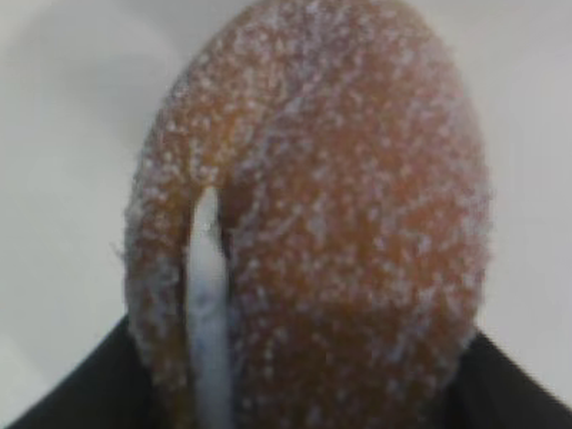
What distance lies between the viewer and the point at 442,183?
0.281ft

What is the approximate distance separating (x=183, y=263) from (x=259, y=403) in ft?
0.059

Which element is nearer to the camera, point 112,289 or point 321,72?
point 321,72

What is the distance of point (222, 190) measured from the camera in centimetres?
8.5

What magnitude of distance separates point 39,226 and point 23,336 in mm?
30

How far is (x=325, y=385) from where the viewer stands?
80 millimetres

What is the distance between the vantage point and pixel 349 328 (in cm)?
8.0

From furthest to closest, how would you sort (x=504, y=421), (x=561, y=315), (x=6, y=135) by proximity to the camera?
1. (x=561, y=315)
2. (x=6, y=135)
3. (x=504, y=421)

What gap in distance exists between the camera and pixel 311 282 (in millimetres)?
80

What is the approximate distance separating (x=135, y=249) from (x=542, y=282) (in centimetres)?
12.9

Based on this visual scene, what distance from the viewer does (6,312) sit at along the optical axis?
181 mm

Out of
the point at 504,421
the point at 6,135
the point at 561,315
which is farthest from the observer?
the point at 561,315

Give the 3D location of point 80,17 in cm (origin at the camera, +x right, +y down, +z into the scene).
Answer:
(-4.7, -4.5, 15.8)

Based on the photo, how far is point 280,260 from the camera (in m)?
0.081

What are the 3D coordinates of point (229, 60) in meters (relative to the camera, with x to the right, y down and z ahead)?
(-0.008, -0.021, 0.093)

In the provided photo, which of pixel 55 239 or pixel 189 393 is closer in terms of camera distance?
pixel 189 393

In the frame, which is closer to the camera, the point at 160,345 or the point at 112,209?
the point at 160,345

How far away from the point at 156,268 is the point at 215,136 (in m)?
0.018

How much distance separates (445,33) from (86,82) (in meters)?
0.085

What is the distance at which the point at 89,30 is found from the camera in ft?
0.523

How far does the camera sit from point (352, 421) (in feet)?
0.266

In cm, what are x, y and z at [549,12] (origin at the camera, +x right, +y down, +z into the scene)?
(6.2, -4.7, 16.2)
